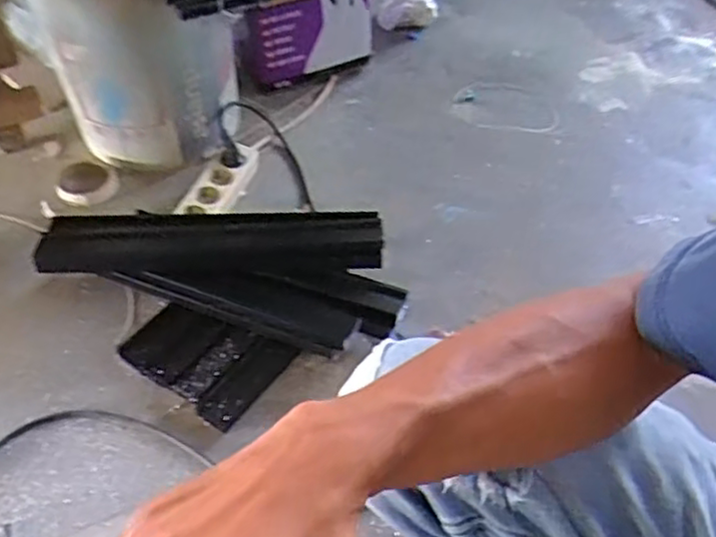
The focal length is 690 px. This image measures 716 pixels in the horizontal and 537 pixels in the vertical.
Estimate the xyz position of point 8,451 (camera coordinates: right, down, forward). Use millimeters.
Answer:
(-404, 212, 792)

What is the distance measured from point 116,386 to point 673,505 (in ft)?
2.128

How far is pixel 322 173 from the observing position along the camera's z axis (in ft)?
3.631

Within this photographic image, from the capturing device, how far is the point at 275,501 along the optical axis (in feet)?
0.929

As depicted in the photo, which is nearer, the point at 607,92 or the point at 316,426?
the point at 316,426

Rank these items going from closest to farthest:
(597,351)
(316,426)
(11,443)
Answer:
(316,426) < (597,351) < (11,443)

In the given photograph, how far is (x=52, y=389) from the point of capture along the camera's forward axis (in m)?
0.846

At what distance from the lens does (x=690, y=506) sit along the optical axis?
427 mm

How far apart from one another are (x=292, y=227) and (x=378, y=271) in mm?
130

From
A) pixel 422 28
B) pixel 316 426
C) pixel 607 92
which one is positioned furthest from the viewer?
pixel 422 28

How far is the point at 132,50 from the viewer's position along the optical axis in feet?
3.144

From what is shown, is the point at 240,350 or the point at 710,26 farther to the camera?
the point at 710,26

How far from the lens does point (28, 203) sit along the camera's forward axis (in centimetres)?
105.6

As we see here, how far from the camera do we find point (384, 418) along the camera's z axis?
318 millimetres

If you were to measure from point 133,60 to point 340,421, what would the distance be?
2.674 feet

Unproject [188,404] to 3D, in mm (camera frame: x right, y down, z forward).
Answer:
(-204, 164, 822)

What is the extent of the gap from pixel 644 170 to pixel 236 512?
970 millimetres

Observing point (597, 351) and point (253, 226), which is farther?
point (253, 226)

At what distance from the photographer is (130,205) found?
3.512 ft

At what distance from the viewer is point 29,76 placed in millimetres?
1267

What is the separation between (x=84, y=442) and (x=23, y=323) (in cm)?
21.0

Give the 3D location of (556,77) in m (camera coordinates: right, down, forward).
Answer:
(0.358, -0.345, 1.236)

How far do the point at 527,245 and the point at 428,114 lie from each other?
1.065 ft
